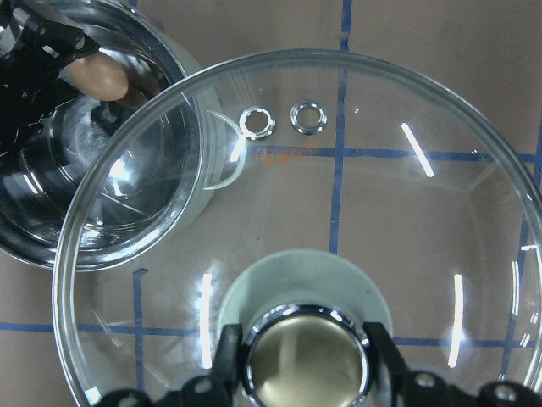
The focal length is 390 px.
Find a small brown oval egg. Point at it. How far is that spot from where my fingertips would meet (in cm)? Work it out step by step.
Where the fingertips would meet: pixel (302, 348), depth ≈ 16.0 cm
Small brown oval egg: pixel (95, 74), depth ≈ 35.9 cm
Ahead = object depth - fingertip depth = 35.9 - 16.0 = 19.9 cm
Right of the fingertips ≈ -17.7 cm
Down from the fingertips ≈ -17.6 cm
Straight-line distance = √(ahead² + right² + down²) = √(19.9² + (-17.7)² + (-17.6)²) = 31.9 cm
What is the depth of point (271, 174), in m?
0.468
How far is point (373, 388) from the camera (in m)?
0.141
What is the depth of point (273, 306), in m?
0.138
